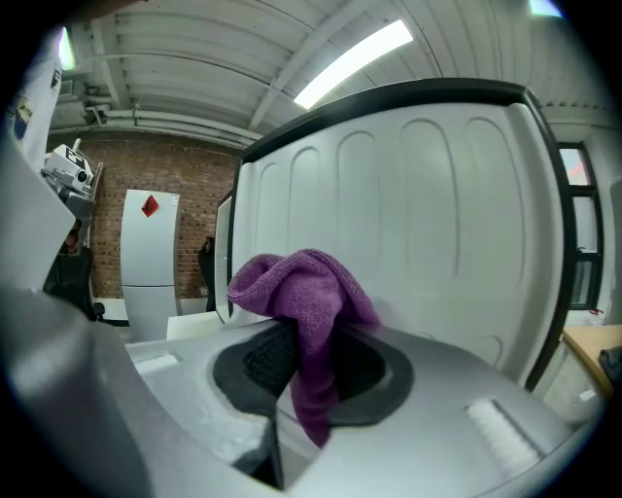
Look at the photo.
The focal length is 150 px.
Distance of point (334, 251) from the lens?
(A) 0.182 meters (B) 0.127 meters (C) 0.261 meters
B
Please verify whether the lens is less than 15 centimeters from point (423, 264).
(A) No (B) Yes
B
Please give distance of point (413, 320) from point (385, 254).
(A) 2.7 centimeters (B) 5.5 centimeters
B
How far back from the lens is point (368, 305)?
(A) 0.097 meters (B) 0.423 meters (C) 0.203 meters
A
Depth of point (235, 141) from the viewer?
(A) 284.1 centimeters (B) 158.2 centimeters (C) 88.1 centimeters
B
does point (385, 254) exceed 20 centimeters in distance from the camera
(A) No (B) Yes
A
